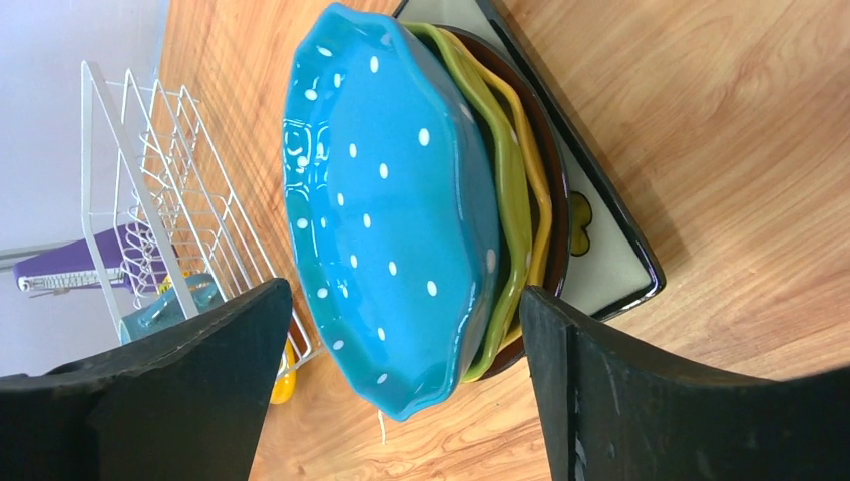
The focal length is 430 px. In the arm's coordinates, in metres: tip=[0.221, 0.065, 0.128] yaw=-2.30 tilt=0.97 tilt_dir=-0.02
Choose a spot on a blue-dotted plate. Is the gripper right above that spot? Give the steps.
Blue-dotted plate: at (391, 200)
Spot straight below the gripper: (451, 274)
Error right in the image ≈ -0.047 m
Error up in the image ≈ 0.024 m
Image right, in the arm's axes = (cos(yaw), sin(yaw)) = (cos(-2.30), sin(-2.30)) = (-0.666, -0.746)
Image up, in the arm's axes = (-sin(yaw), cos(yaw)) = (0.746, -0.666)
Move = error right × image right + error up × image up = -0.047 × (-0.666, -0.746) + 0.024 × (0.746, -0.666) = (0.049, 0.019) m
New position = tip + move = (0.221, 0.065) + (0.049, 0.019) = (0.270, 0.084) m
Distance to move = √(0.049² + 0.019²) = 0.053 m
Lined up (within 0.02 m)? 0.053 ≥ 0.02, so no
